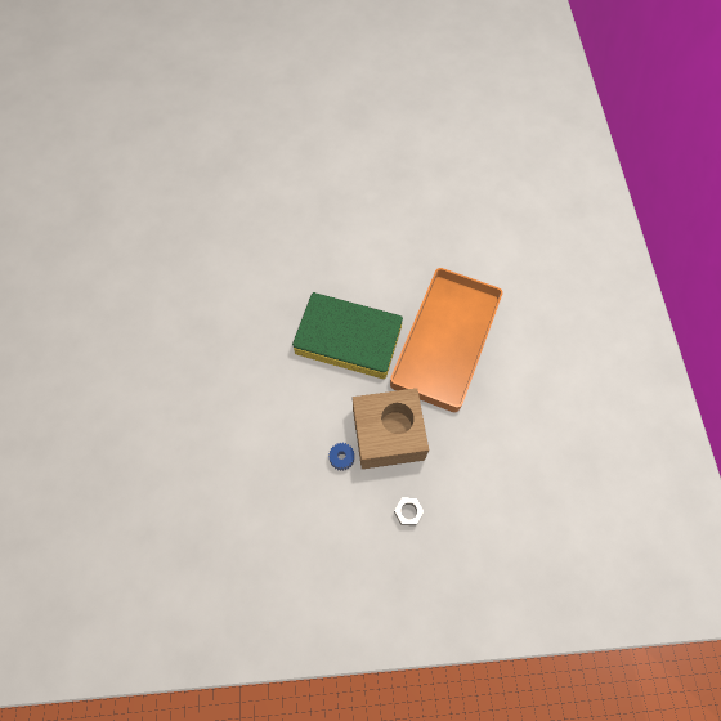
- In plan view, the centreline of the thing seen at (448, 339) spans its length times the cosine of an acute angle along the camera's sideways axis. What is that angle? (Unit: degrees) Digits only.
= 68
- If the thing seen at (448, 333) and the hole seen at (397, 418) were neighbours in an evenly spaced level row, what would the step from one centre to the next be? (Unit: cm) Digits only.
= 12.2
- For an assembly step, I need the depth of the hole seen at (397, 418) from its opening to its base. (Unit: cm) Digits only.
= 3.4
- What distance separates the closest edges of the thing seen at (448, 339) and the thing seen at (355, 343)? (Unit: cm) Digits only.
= 0.6
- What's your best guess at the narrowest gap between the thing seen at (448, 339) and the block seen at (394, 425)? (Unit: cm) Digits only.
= 0.5
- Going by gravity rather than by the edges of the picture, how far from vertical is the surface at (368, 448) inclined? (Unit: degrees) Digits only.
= 90
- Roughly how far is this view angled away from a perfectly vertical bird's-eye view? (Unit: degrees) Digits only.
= 22
